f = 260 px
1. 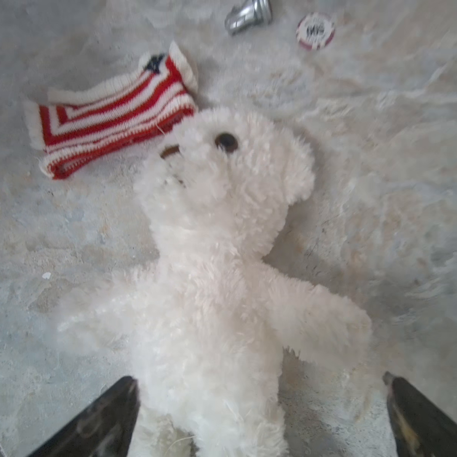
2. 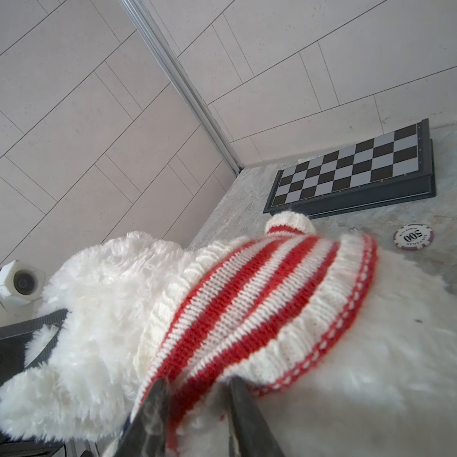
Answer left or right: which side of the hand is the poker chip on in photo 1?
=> right
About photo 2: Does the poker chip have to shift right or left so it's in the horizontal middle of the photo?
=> left
